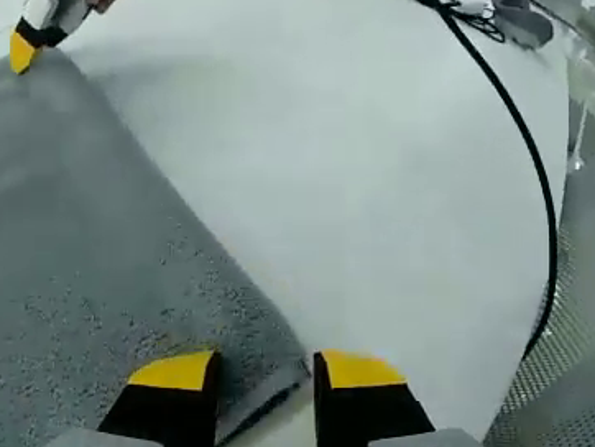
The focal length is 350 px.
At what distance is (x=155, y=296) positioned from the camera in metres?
0.13

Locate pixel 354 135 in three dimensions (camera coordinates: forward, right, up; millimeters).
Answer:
(219, 37, 56)

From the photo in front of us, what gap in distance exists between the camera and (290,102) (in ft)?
0.75

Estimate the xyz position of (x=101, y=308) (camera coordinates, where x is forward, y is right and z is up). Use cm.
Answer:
(12.2, -7.8, -3.6)

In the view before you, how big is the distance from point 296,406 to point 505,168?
9.11 inches

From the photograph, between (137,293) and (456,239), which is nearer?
(137,293)

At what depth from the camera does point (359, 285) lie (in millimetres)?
157

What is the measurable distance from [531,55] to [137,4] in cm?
64.1

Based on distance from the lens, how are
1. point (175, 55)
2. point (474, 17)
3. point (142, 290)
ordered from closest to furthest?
point (142, 290) < point (175, 55) < point (474, 17)

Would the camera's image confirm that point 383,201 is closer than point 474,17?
Yes

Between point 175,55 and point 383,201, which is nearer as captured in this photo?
point 383,201

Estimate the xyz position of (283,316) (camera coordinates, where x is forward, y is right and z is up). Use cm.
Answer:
(13.8, -0.5, -3.8)

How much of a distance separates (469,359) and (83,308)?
17.2cm

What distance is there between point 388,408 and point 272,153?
0.495 feet

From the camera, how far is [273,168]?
0.19 m

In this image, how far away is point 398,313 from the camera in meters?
0.15

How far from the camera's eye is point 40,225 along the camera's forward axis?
0.14 metres

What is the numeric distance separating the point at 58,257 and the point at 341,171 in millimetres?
156

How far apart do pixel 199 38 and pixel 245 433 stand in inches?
11.68

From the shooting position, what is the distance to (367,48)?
1.017ft

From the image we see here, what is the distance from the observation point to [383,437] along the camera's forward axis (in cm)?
6.7

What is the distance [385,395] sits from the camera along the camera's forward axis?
0.279 feet

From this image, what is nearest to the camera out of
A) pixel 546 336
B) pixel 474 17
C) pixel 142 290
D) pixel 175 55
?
pixel 142 290
